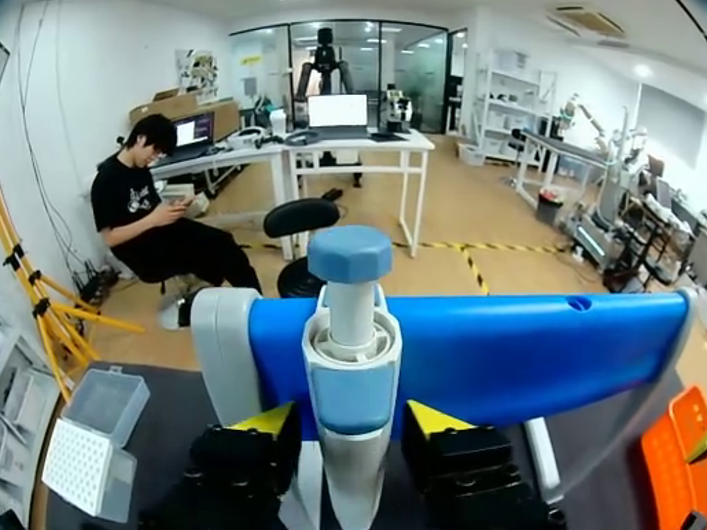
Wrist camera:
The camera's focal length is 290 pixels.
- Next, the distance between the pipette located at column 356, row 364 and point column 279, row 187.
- The actual distance between the pipette located at column 356, row 364 and point column 279, row 187 is close to 1.60 m.
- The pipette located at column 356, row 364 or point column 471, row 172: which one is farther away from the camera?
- As for the pipette located at column 356, row 364 and point column 471, row 172, the farther away is point column 471, row 172.
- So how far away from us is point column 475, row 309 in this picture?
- Point column 475, row 309 lies at roughly 0.10 m from the camera.
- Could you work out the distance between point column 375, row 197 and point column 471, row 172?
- A string stretched from point column 375, row 197 to point column 471, row 172 would measure 1.55 m.
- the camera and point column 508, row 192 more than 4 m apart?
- no
